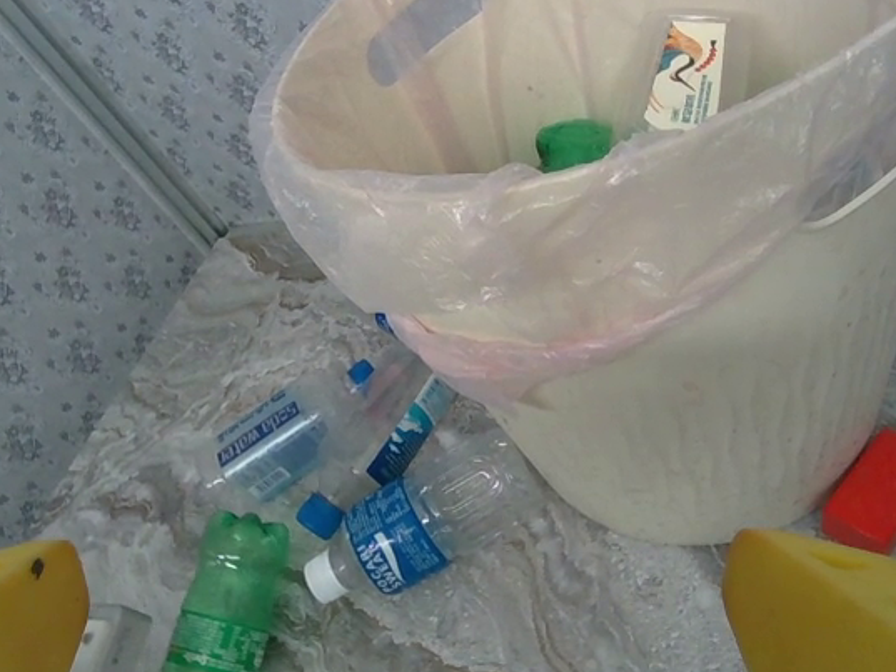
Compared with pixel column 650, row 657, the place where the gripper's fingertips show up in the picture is higher.
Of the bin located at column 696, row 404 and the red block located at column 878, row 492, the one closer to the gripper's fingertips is the bin.
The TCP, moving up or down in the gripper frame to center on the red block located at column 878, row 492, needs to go 146 mm down.
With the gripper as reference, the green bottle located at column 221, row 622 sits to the left.
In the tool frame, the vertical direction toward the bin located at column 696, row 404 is down.
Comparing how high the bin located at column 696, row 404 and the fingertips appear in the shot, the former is higher.
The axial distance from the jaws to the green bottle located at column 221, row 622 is 227 mm.
